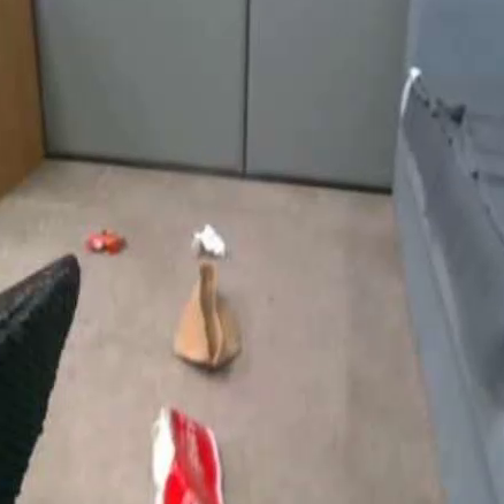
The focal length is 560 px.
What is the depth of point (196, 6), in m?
1.386
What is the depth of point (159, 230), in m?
1.211
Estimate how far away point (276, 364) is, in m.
0.853
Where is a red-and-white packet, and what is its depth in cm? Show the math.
Location: (184, 447)
Edges: (154, 483), (222, 481)
Size in pixels = √((222 - 154)² + (483 - 481)²) = 68 px
Real size ≈ 7.9 cm
Distance from the camera = focal length · real size / size in pixels = 560 · 7.9 / 68 = 65.1 cm
